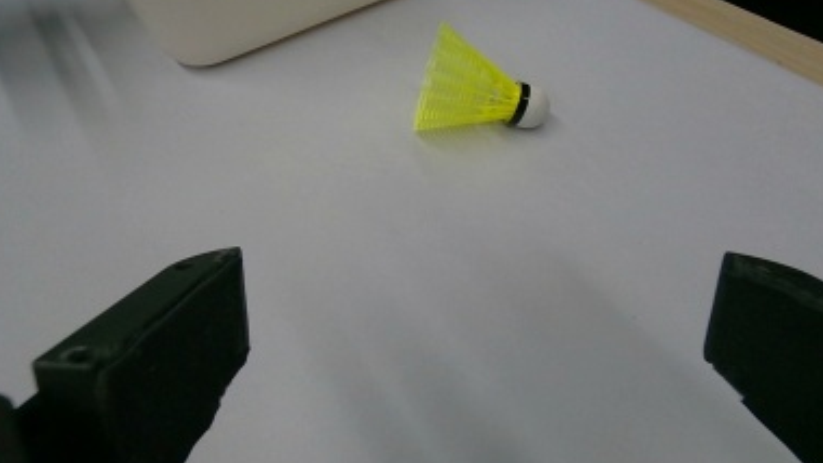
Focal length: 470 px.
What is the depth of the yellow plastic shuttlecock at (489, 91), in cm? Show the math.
Actual size ≈ 7.9 cm
Endpoints: (424, 76), (549, 105)
Size in the image = √((549 − 424)² + (105 − 76)²) = 128 px
Depth = focal length × actual size / size in the image = 470 × 7.9 / 128 = 29.0 cm
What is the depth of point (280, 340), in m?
0.217
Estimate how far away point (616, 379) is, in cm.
20.1
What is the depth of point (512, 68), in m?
0.338
